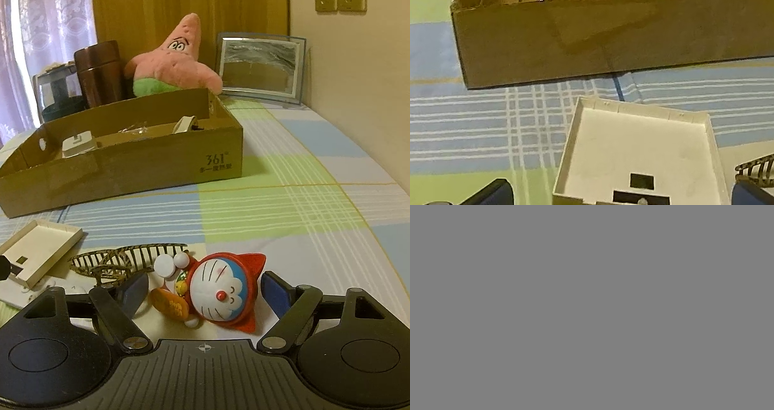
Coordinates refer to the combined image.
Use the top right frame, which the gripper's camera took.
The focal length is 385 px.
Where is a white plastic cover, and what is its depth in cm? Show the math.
Position in the image: (639, 161)
Edges: (564, 151), (722, 172)
Size in the image = sqrt((722 - 564)^2 + (172 - 151)^2) = 159 px
True size: about 8.7 cm
Distance from the camera = focal length * true size / size in the image = 385 * 8.7 / 159 = 21.1 cm
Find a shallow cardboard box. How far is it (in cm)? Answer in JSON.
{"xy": [650, 42], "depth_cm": 25.8}
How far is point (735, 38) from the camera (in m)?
0.278
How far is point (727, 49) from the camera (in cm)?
28.6
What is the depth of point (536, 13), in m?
0.214
